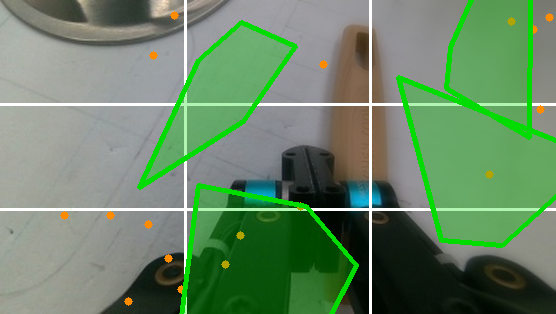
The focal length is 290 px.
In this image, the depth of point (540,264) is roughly one hundred eleven millimetres.
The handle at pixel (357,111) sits one hundred thirteen millimetres from the camera.
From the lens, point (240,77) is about one hundred thirty-six millimetres away.
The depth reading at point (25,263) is one hundred seven millimetres.
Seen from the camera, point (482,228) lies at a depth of one hundred fifteen millimetres.
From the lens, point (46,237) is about one hundred ten millimetres away.
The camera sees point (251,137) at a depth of one hundred twenty-six millimetres.
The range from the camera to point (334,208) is seventy-one millimetres.
